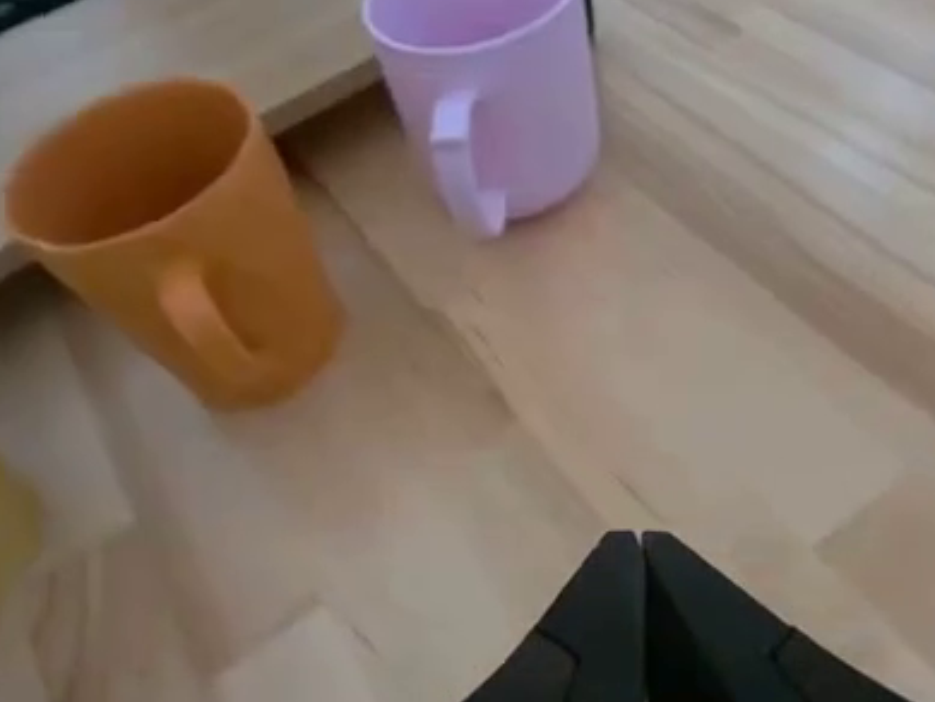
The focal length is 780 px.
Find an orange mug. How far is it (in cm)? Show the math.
Location: (167, 231)
Edge pixels: (114, 318), (277, 155)
Size in pixels = sqrt((277 - 114)^2 + (318 - 155)^2) = 231 px
Actual size ≈ 7.6 cm
Distance = focal length * actual size / size in pixels = 780 * 7.6 / 231 = 25.7 cm
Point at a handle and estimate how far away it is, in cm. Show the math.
Location: (477, 205)
Edge pixels: (445, 94), (483, 235)
Size in pixels = sqrt((483 - 445)^2 + (235 - 94)^2) = 146 px
Actual size ≈ 5.4 cm
Distance = focal length * actual size / size in pixels = 780 * 5.4 / 146 = 28.8 cm
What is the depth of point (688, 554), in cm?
9.6
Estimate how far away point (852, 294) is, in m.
0.307
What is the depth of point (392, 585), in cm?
26.5
